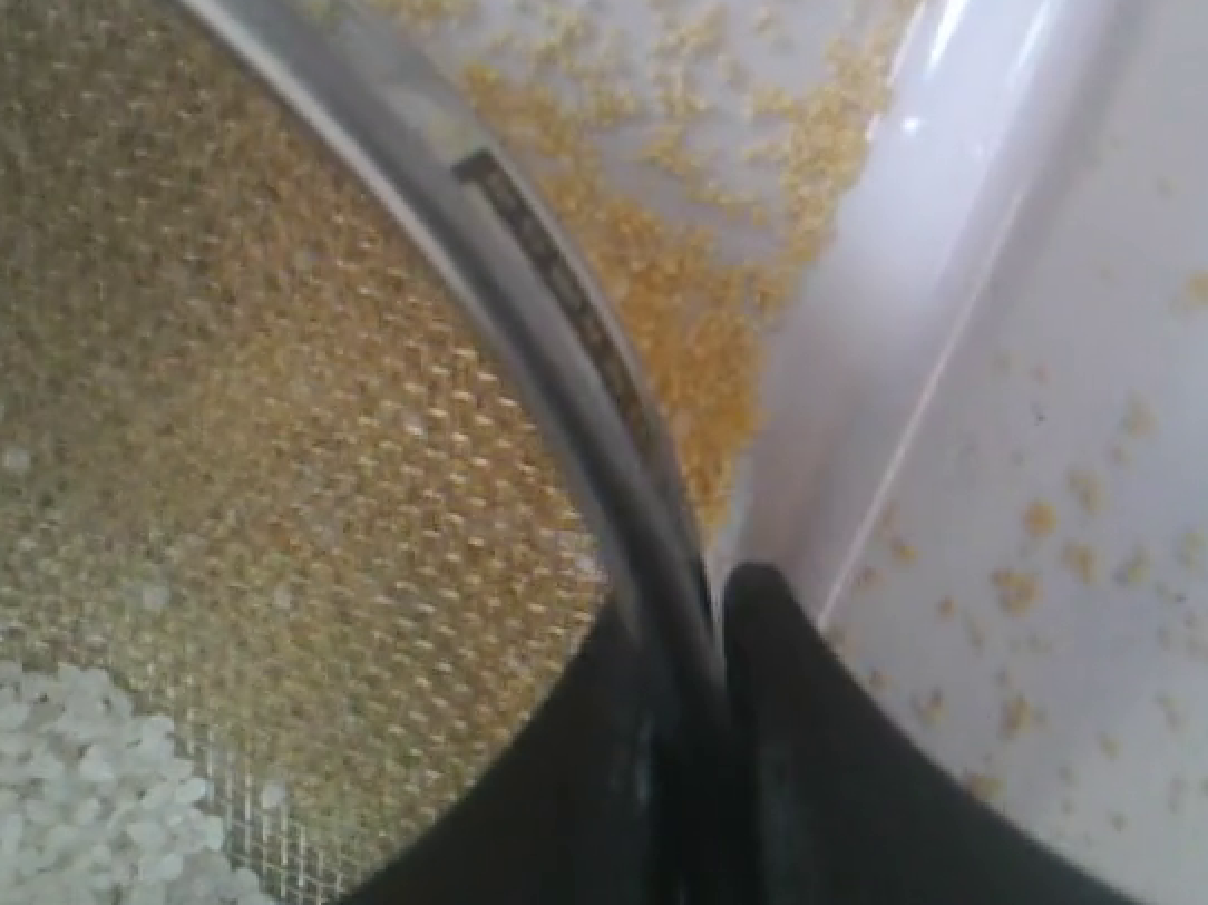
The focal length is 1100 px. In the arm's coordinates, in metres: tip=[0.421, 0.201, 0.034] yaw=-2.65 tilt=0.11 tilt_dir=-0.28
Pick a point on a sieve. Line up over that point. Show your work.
Sieve: at (322, 473)
Going straight down, the gripper lands at: (693, 671)
Gap right in the picture ≈ -0.043 m
Gap up in the picture ≈ 0.016 m
Picture right, in the arm's axes = (cos(yaw), sin(yaw)) = (cos(-2.65), sin(-2.65)) = (-0.882, -0.472)
Picture up, in the arm's axes = (-sin(yaw), cos(yaw)) = (0.472, -0.882)
Move = gap right · picture right + gap up · picture up = -0.043 · (-0.882, -0.472) + 0.016 · (0.472, -0.882) = (0.045, 0.006) m
New position = tip + move = (0.421, 0.201) + (0.045, 0.006) = (0.466, 0.207) m
Length of the move = √(0.045² + 0.006²) = 0.045 m
Lined up already (within 0.02 m)? 0.045 ≥ 0.02, so no
